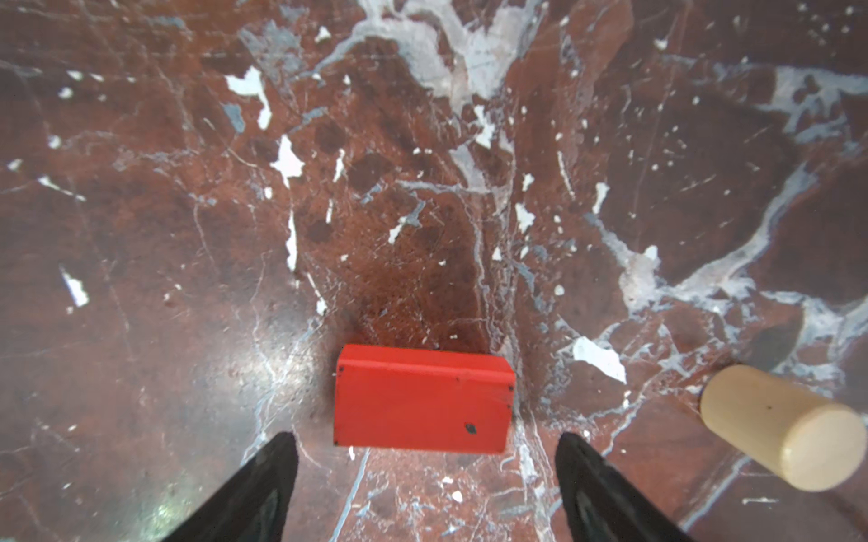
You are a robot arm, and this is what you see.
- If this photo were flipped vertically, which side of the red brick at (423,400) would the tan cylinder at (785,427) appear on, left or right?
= right
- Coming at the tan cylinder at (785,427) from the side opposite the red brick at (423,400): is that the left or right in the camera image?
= right
